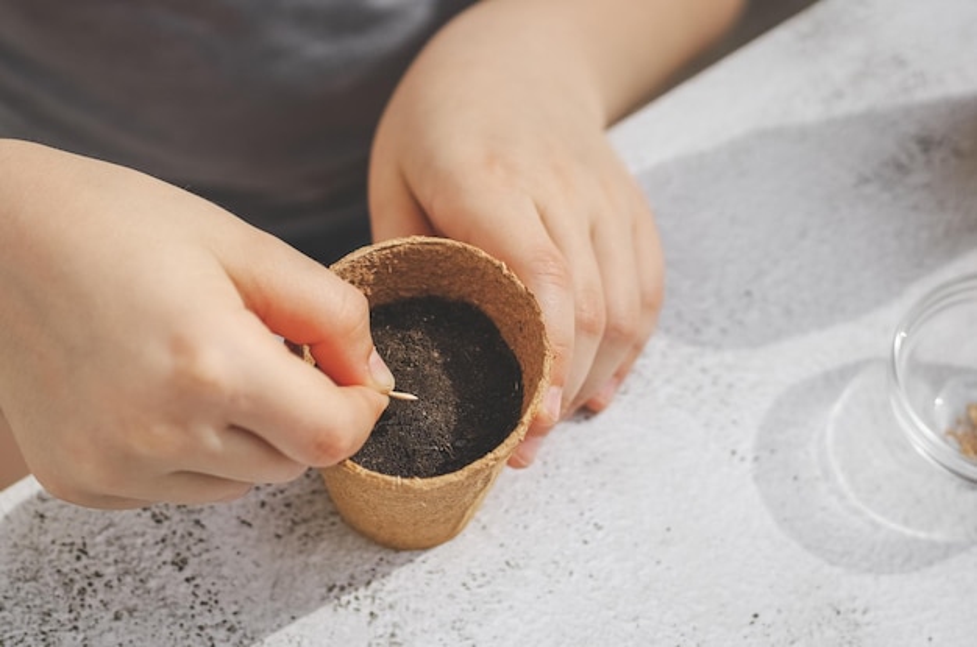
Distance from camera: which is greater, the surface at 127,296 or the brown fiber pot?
the brown fiber pot
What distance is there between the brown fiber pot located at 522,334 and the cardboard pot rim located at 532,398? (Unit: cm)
2.3 cm
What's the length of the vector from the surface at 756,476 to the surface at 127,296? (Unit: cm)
20.3 cm
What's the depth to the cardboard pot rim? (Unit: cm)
37.6 cm
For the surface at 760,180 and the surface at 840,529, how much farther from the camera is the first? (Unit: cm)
7.0 cm
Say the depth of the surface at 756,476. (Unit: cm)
44.3 cm
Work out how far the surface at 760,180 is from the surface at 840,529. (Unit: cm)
13.2 cm
